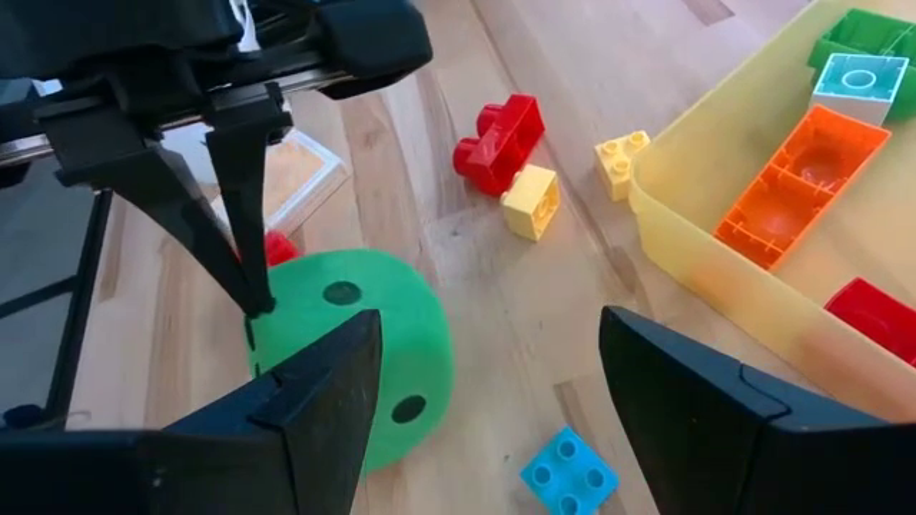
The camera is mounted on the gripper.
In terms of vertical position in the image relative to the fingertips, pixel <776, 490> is further down.
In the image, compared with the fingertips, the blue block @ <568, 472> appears lower.
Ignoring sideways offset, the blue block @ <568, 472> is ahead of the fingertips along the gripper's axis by 63 millimeters.
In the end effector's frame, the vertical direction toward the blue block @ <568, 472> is down.
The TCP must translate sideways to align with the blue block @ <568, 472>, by 40 millimeters right.
